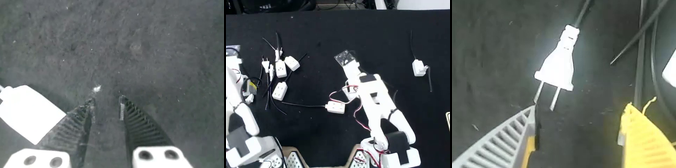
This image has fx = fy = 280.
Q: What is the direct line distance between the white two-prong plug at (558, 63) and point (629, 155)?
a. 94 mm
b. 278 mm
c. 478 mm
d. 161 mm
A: a
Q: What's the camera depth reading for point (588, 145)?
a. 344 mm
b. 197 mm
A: b
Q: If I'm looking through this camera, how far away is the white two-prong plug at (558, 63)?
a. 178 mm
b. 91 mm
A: a
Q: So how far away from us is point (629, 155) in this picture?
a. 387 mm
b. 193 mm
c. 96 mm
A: c
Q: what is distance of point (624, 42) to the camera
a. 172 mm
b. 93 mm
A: a
